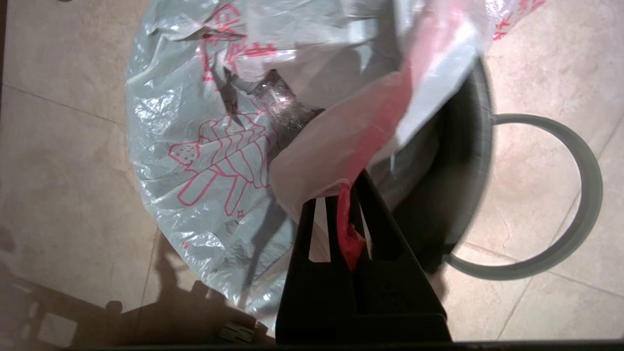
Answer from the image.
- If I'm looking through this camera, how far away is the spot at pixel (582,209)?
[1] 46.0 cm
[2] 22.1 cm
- [1] 46.0 cm
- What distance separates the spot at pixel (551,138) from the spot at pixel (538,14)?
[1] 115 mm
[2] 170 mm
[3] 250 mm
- [2] 170 mm
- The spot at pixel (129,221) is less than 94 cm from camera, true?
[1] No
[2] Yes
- [2] Yes
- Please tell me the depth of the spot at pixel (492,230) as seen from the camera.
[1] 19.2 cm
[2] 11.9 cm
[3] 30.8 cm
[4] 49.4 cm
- [4] 49.4 cm
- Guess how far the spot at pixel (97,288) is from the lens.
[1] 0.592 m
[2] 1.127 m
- [1] 0.592 m
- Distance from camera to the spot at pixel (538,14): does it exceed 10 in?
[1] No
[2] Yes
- [2] Yes
